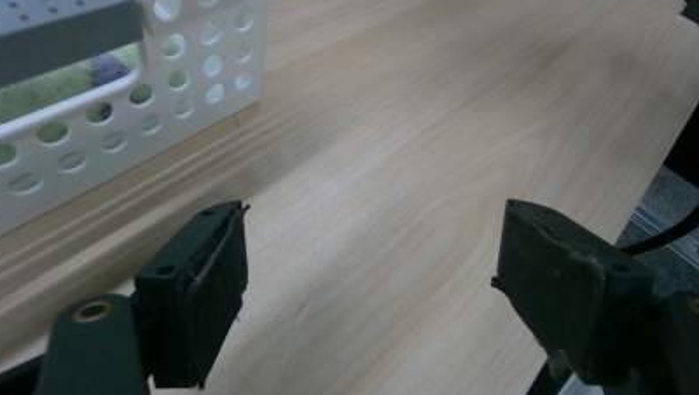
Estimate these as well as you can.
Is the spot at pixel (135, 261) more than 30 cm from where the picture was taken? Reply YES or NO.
NO
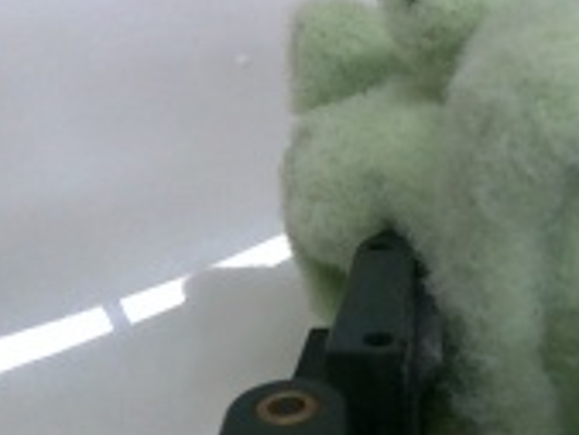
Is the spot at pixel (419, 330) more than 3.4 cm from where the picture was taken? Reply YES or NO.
YES
